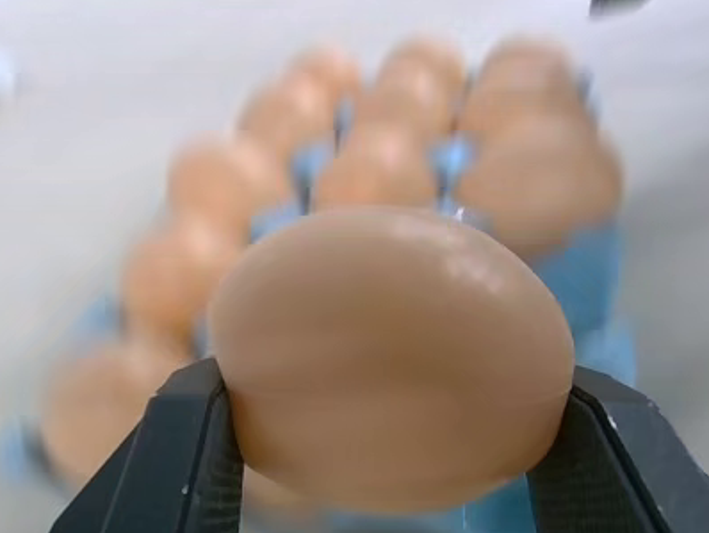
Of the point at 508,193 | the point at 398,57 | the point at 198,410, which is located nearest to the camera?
the point at 198,410

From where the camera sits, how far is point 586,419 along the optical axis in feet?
0.251

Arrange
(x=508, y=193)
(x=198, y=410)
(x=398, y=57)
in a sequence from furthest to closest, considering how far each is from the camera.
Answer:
(x=398, y=57)
(x=508, y=193)
(x=198, y=410)

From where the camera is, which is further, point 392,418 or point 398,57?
point 398,57

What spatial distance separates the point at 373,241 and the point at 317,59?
0.212 metres

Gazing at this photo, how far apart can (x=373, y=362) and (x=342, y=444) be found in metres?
0.011

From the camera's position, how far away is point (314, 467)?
8.4 cm

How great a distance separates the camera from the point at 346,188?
0.192 metres

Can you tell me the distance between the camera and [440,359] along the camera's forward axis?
0.079 metres

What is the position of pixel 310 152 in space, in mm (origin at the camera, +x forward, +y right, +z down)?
(234, -14, -37)

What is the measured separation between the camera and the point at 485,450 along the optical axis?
80mm

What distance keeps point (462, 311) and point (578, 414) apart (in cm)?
1.8

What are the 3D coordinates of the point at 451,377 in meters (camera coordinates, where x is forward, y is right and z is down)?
(0.079, 0.011, 0.013)

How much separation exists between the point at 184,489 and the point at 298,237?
3.3cm

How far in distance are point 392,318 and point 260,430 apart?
0.021m

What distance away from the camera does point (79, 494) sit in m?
0.065

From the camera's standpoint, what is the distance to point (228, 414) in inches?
3.28

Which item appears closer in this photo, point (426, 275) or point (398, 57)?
point (426, 275)

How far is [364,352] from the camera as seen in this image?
80mm

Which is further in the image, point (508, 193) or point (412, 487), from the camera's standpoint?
point (508, 193)

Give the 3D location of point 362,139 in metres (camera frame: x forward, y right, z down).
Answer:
(0.205, 0.002, -0.036)

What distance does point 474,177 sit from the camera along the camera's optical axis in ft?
0.604
